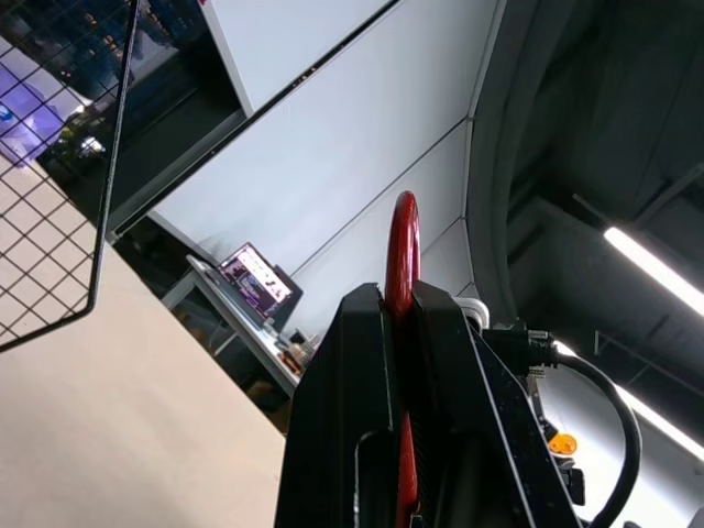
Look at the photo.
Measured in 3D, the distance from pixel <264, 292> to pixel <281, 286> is seventy-five millimetres.
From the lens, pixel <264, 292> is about one thousand eight hundred twenty-three millimetres away.
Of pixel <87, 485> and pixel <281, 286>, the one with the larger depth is pixel <281, 286>.
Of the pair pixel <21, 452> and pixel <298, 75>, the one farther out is pixel <298, 75>.
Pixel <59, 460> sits two hundred twenty-four millimetres from the camera.
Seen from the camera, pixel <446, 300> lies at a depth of seventy-nine millimetres.
